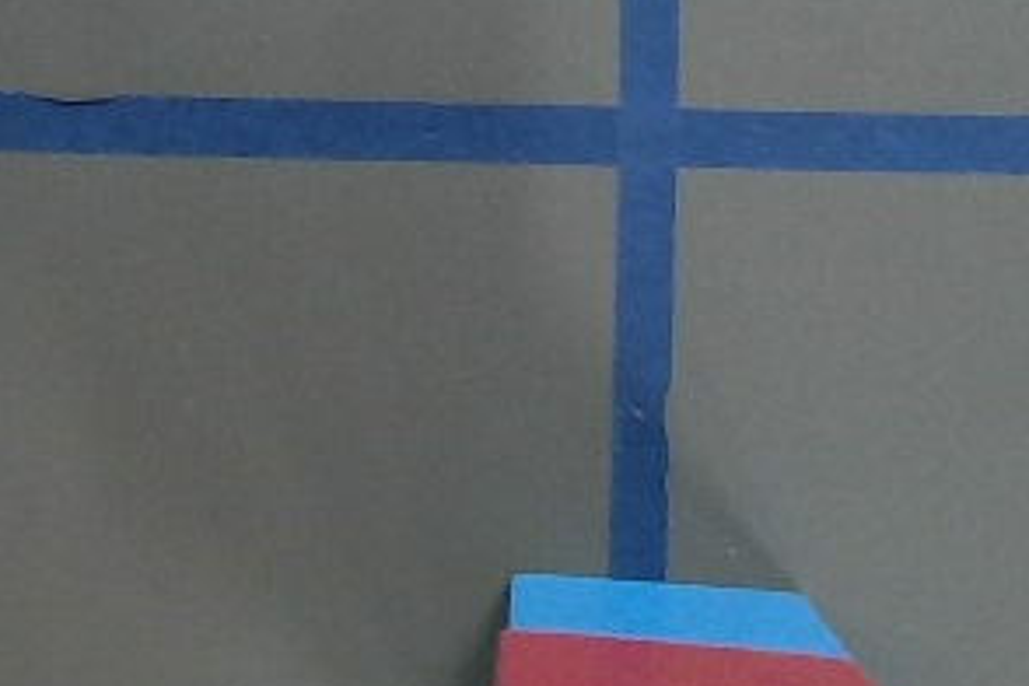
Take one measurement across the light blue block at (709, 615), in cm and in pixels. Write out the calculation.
Real size ≈ 5.0 cm
Endpoints: (514, 598), (828, 626)
Size in the image = √((828 − 514)² + (626 − 598)²) = 315 px
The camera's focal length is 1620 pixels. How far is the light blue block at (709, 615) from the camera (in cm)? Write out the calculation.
Depth = focal length × real size / size in the image = 1620 × 5.0 / 315 = 25.7 cm
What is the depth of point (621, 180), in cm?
27.6
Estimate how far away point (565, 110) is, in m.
0.276
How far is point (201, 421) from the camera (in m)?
0.275
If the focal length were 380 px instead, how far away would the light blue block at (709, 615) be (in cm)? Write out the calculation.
Depth = focal length × real size / size in the image = 380 × 5.0 / 315 = 6.0 cm
